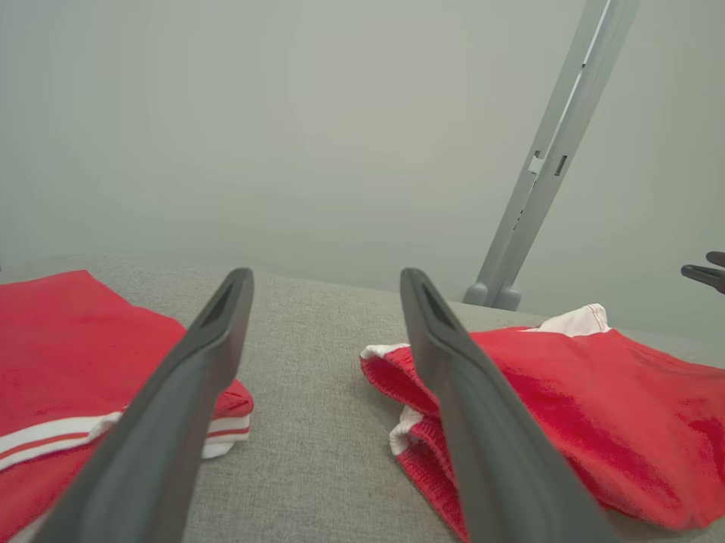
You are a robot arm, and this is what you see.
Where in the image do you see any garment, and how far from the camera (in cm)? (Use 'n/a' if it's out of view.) (624, 423), 21.4 cm
